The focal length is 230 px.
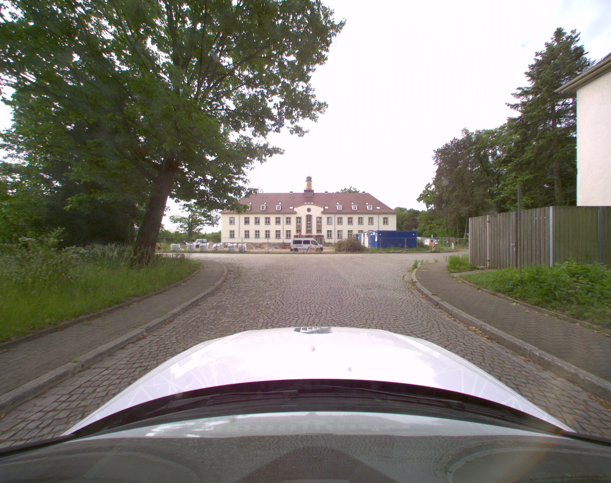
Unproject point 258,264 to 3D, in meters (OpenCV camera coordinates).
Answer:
(-3.33, 1.59, 14.94)

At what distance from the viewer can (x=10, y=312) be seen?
386cm

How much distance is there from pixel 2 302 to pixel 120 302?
166 cm

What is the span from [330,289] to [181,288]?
4798mm

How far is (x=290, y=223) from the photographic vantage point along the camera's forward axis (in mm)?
65292

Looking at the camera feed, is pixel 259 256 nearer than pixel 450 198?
Yes

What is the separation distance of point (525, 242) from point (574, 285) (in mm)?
5058

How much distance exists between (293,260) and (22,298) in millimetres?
14930

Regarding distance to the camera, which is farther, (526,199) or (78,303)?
(526,199)

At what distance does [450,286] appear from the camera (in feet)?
23.9

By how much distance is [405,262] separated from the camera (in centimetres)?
1711

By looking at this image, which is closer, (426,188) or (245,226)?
(245,226)

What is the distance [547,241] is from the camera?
8181 mm

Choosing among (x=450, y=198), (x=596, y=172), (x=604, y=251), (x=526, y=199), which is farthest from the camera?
(x=450, y=198)

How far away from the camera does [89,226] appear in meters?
12.1

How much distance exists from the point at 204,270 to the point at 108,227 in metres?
6.24

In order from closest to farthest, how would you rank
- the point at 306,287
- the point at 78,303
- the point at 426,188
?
the point at 78,303 < the point at 306,287 < the point at 426,188

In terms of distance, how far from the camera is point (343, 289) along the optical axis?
7.05m

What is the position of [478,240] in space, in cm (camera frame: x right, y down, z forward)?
(849, 0, 1149)

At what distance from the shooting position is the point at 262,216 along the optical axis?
6516cm

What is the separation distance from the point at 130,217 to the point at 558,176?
101ft

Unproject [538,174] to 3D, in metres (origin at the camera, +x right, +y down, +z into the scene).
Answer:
(18.10, -5.08, 18.08)

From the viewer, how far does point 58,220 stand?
36.0 ft
